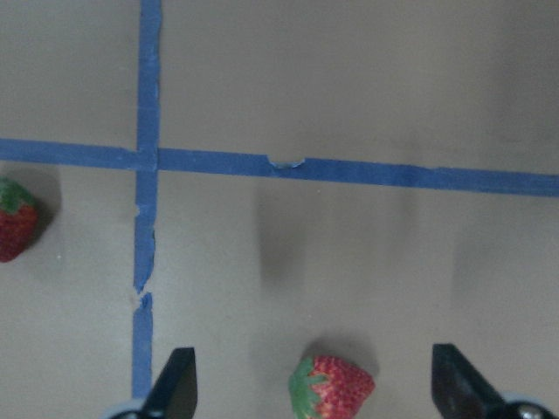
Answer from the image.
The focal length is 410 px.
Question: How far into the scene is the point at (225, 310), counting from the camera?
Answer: 0.186 m.

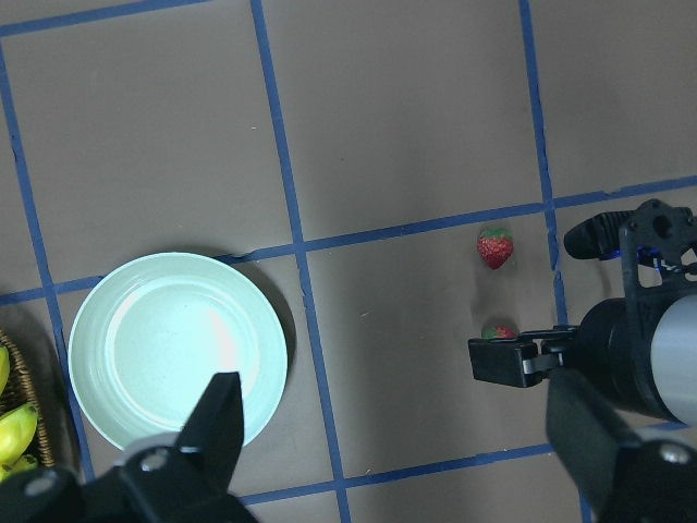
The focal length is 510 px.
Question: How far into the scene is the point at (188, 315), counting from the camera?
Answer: 0.460 m.

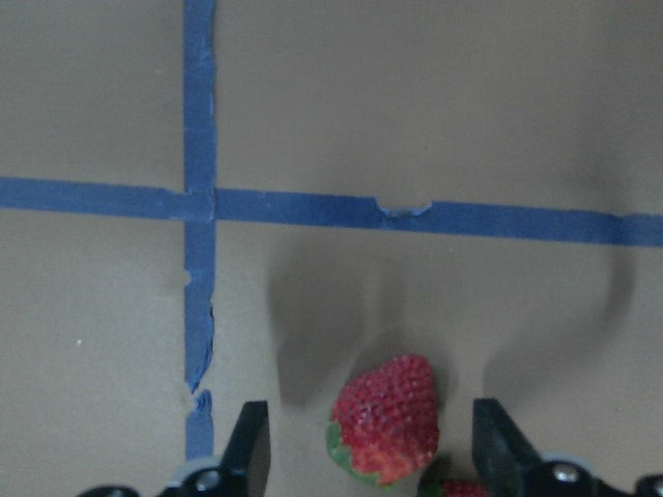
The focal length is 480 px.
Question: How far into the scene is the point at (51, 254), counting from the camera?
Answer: 0.149 m.

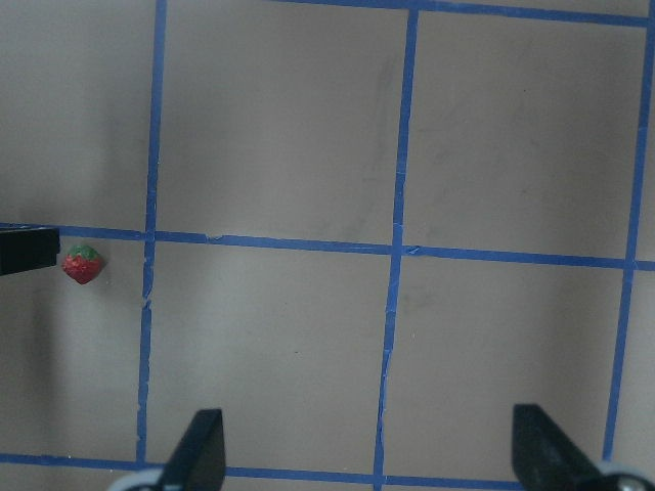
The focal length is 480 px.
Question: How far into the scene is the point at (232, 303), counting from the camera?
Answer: 0.460 m.

